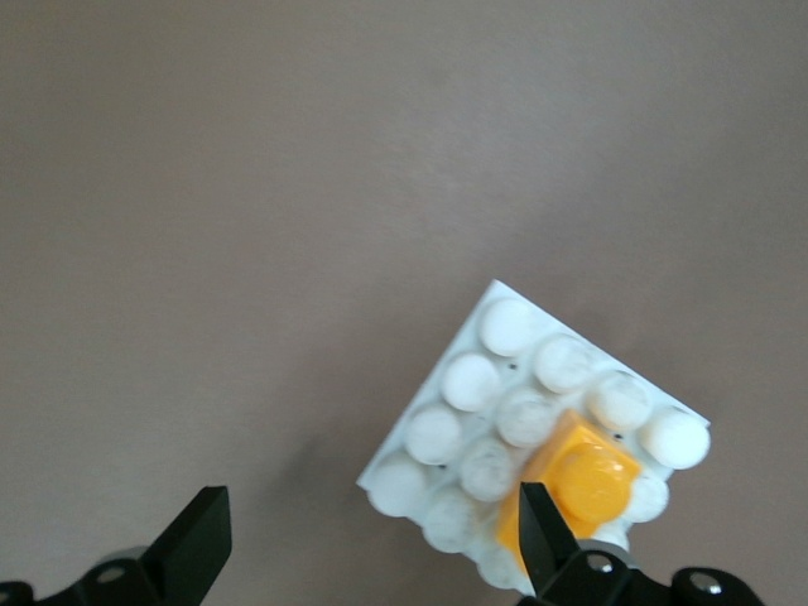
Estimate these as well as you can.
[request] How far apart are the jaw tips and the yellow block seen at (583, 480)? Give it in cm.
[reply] 8.2 centimetres.
